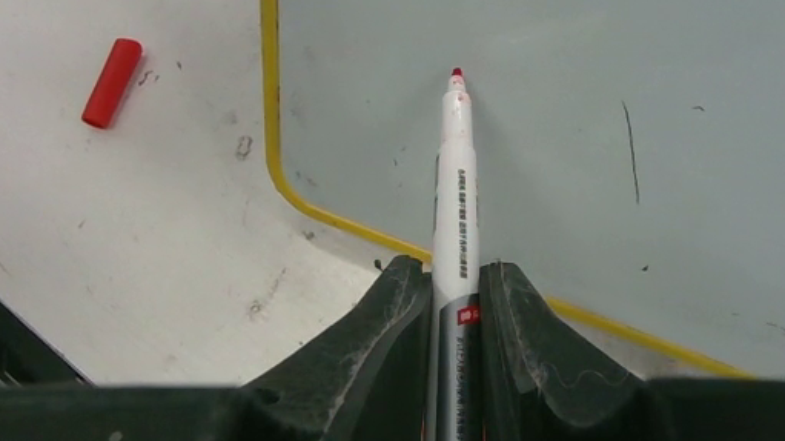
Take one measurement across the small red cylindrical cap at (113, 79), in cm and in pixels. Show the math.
True size ≈ 4.2 cm
Edge pixels: (93, 124), (131, 40)
Size in pixels = √((131 - 93)² + (124 - 40)²) = 92 px
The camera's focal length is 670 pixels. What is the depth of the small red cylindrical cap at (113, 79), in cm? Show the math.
Distance = focal length · true size / size in pixels = 670 · 4.2 / 92 = 30.6 cm
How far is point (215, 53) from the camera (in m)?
0.31
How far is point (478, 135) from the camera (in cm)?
21.0
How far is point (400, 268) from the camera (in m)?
0.13
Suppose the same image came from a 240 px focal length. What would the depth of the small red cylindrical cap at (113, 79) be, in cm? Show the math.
Distance = focal length · true size / size in pixels = 240 · 4.2 / 92 = 11.0 cm
